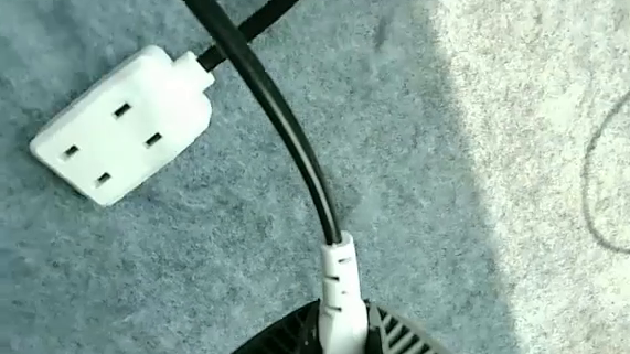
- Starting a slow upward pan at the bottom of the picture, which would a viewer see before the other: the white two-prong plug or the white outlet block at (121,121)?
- The white two-prong plug.
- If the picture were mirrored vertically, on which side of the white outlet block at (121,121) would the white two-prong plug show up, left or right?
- Right.
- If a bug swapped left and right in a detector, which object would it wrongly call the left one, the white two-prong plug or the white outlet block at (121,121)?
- The white two-prong plug.
